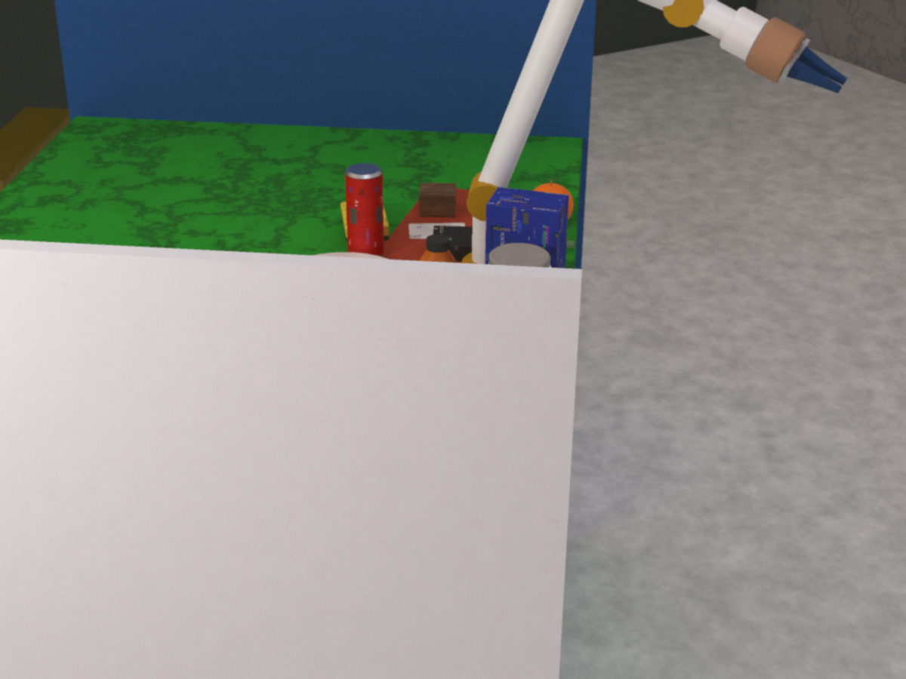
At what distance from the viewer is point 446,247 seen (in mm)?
1812

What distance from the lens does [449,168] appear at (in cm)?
235.8

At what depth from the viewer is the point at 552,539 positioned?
4.554 ft

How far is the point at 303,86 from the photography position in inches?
98.32

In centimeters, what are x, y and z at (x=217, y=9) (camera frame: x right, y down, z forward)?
(-41.0, -57.5, 244.6)

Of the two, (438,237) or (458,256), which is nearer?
(438,237)

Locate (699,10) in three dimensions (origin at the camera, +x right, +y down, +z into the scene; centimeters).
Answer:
(31.6, -42.3, 180.2)

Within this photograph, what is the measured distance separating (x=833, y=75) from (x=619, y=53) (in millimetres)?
4195

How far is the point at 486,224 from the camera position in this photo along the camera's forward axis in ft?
5.996

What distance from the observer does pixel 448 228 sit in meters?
2.079

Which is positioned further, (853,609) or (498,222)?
(853,609)

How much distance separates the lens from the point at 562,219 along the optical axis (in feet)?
5.974

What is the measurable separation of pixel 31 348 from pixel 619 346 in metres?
2.474

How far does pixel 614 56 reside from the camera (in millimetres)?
5856

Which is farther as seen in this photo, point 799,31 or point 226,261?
point 799,31

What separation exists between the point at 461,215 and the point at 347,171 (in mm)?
259

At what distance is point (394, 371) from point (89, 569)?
41.8cm
